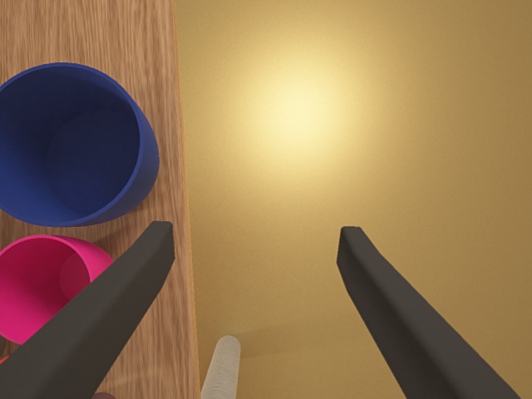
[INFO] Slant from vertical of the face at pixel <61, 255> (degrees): 18
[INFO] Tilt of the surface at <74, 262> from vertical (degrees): 90
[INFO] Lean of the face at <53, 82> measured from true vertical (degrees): 2
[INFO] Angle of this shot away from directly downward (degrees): 6
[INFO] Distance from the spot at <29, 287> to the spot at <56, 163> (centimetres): 13
